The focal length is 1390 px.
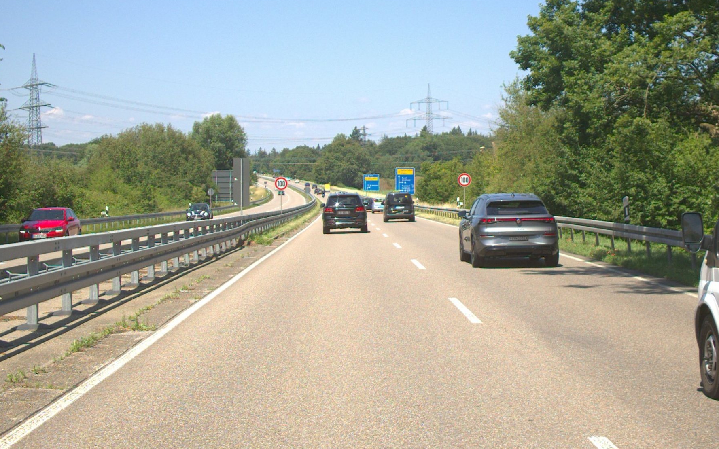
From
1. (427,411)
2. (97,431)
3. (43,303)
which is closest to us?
(97,431)

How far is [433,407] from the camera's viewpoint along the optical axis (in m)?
10.1

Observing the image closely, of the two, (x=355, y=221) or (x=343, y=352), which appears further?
(x=355, y=221)

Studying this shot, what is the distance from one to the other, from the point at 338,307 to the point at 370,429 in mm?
9949

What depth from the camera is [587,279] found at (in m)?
24.4

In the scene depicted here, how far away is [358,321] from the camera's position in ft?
55.1

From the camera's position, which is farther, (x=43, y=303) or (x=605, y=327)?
(x=605, y=327)

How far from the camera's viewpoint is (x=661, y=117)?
5191 centimetres

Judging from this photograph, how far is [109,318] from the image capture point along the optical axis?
1748cm

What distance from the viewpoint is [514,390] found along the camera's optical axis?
36.0ft

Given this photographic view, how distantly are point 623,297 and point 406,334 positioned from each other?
5992mm

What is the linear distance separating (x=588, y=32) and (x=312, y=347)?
39.6 meters

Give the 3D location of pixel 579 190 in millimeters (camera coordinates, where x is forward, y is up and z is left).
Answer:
(50885, 1251, -8081)

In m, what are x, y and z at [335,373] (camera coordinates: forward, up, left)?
(11.91, -1.28, 0.21)

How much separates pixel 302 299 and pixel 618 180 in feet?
92.6

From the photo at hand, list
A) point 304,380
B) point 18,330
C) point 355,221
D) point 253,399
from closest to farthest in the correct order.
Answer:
point 253,399
point 304,380
point 18,330
point 355,221

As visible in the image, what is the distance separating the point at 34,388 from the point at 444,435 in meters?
3.76

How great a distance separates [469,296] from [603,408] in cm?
1053

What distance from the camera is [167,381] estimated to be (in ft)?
37.9

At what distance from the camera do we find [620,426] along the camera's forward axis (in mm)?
9235

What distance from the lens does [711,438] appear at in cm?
875

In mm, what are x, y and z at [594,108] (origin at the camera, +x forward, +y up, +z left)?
(48871, 4070, -8306)

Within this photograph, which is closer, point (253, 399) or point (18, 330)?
point (253, 399)
